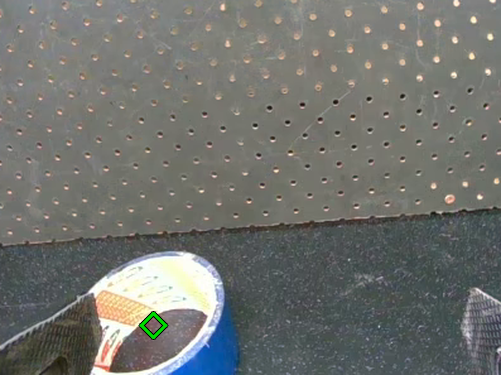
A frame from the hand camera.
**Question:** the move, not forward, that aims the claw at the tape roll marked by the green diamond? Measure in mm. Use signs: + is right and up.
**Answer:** [-90, -152]

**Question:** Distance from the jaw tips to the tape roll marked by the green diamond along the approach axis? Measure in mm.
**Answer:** 121

